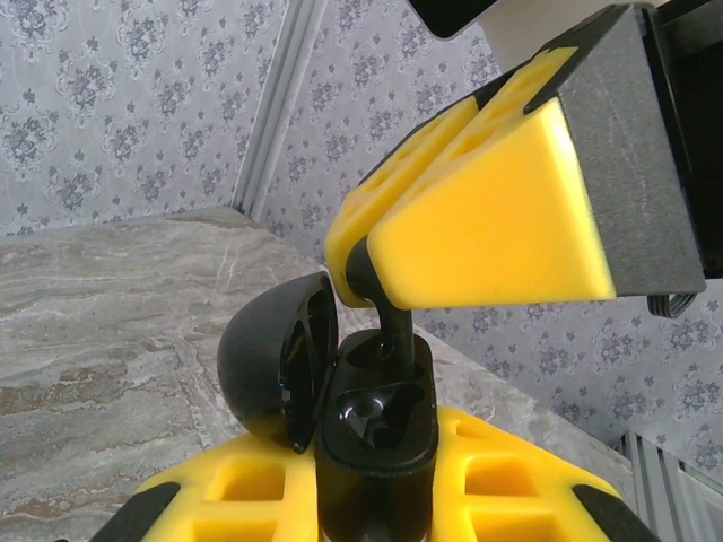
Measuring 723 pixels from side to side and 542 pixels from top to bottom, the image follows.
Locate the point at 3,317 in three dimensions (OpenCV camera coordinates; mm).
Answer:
(-317, 40, 382)

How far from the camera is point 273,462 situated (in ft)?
0.217

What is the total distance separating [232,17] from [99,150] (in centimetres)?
26.2

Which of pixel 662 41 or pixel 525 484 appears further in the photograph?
pixel 662 41

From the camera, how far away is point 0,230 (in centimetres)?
49.6

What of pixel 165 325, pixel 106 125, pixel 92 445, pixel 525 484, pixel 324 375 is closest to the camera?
pixel 525 484

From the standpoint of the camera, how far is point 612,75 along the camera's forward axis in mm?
79

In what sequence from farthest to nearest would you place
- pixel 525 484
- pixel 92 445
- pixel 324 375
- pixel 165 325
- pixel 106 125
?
1. pixel 106 125
2. pixel 165 325
3. pixel 92 445
4. pixel 324 375
5. pixel 525 484

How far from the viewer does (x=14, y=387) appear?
0.331m

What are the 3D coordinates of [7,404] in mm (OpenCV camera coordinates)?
(-261, 97, 318)

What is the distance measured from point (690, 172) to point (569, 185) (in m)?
0.056

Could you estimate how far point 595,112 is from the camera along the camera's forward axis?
0.246 ft

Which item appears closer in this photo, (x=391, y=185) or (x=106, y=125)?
(x=391, y=185)

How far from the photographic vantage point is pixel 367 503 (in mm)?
64

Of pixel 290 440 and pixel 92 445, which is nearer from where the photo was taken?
pixel 290 440

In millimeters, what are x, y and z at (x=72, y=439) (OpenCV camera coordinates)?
(-211, 120, 314)

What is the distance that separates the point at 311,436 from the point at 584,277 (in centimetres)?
5.2

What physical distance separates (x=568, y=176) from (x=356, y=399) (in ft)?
0.170

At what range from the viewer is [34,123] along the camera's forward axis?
472 mm

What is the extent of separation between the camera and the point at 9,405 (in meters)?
0.318

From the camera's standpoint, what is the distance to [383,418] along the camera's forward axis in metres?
0.079

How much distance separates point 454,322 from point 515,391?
15.3cm
